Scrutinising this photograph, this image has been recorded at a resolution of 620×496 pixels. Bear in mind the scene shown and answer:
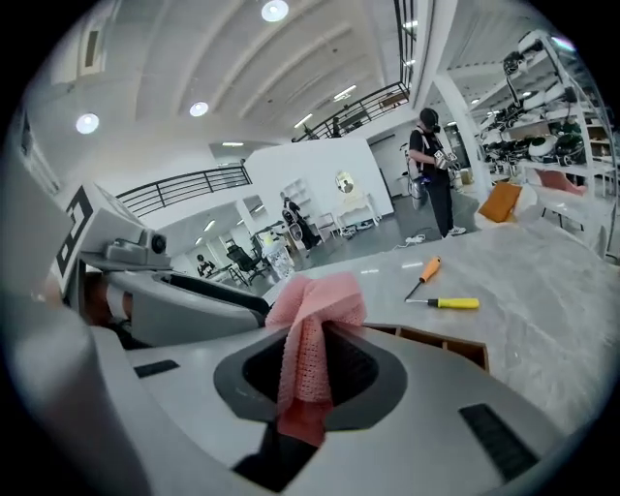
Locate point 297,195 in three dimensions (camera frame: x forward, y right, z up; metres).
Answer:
(4.204, -0.464, 1.630)

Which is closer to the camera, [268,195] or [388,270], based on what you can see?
[388,270]

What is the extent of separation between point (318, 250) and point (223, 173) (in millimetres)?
4171

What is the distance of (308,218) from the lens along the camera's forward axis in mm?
4313

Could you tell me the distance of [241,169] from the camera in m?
4.756

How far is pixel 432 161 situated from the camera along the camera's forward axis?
1.069m

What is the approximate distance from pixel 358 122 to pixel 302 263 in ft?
16.124

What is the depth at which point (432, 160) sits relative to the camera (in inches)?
42.02

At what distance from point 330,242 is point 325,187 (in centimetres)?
152.5

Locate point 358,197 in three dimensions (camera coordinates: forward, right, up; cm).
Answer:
(348.7, 114.8, 132.8)

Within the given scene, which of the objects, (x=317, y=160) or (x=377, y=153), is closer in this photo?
(x=317, y=160)

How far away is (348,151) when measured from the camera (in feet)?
10.553

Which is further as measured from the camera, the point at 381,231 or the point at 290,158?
the point at 290,158

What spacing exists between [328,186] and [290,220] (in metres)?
1.398

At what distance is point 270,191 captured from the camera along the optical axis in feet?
15.094

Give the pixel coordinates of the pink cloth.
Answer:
(315, 301)

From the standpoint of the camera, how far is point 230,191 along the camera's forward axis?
166.87 inches

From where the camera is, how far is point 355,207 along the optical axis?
11.574 feet
